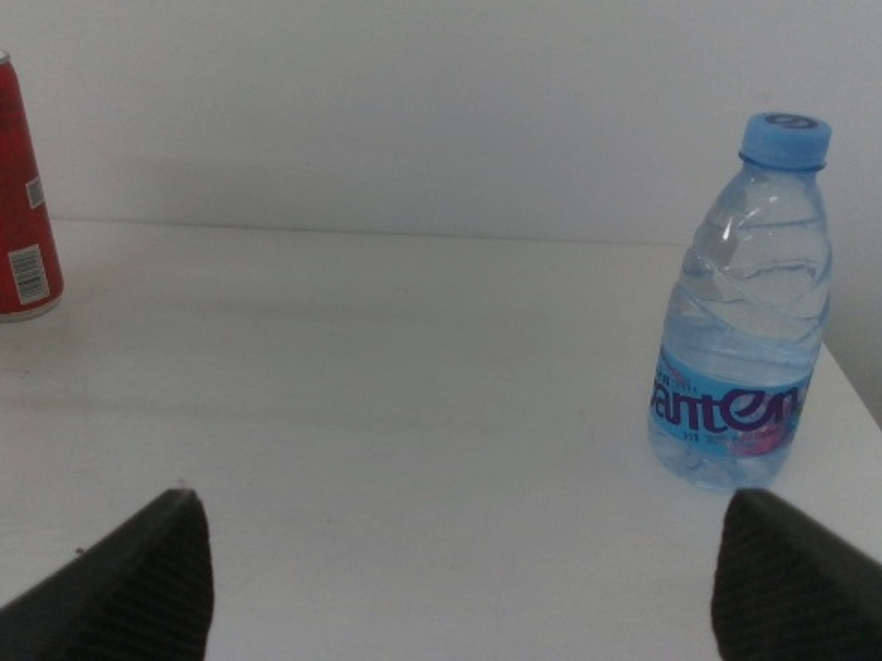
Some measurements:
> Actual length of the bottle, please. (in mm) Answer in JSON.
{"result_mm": 165}
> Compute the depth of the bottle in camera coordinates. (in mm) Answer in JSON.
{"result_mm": 345}
